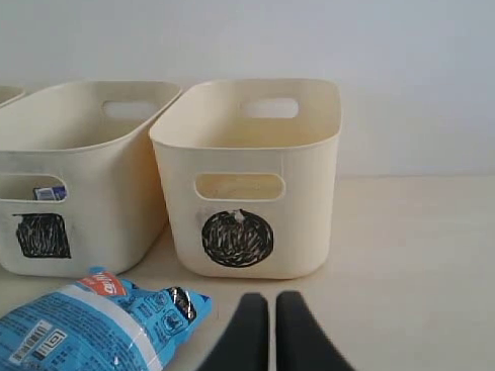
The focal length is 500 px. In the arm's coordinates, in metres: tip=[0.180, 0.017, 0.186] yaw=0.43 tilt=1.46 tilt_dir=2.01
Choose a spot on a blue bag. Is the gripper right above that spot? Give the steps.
Blue bag: at (74, 346)
Going straight down, the gripper lands: below the picture
Gap right in the picture ≈ -0.136 m
Gap up in the picture ≈ 0.162 m
Picture right, in the arm's axes = (cos(yaw), sin(yaw)) = (cos(0.43), sin(0.43)) = (0.909, 0.417)
Picture up, in the arm's axes = (-sin(yaw), cos(yaw)) = (-0.417, 0.909)
Move = gap right × picture right + gap up × picture up = -0.136 × (0.909, 0.417) + 0.162 × (-0.417, 0.909) = (-0.191, 0.091) m
New position = tip + move = (0.180, 0.017) + (-0.191, 0.091) = (-0.011, 0.108) m
Length of the move = √((-0.191)² + 0.091²) = 0.212 m
Lined up (within 0.02 m)? 0.212 ≥ 0.02, so no
